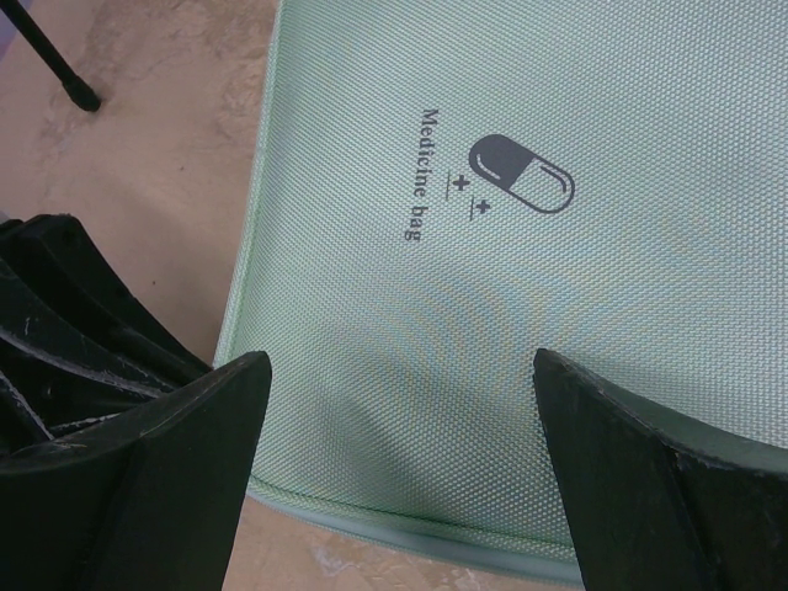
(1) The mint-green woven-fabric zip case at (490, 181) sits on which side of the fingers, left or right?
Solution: Right
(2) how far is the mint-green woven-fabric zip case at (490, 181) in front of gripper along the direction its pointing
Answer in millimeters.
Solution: Approximately 59 mm
